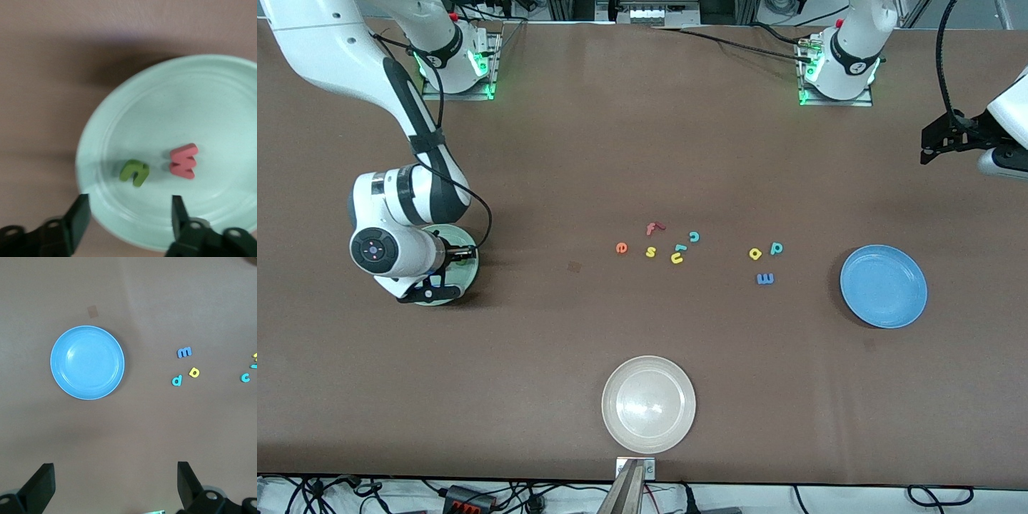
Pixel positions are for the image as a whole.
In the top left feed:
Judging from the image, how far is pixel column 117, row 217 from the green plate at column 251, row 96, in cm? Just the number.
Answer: 16.7
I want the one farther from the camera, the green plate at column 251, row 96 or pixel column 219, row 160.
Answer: pixel column 219, row 160
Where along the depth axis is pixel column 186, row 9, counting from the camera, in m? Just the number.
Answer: 0.147
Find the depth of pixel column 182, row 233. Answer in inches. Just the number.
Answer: 4.1
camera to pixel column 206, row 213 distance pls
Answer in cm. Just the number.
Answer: 21.5
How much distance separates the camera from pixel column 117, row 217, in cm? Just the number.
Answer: 20.8
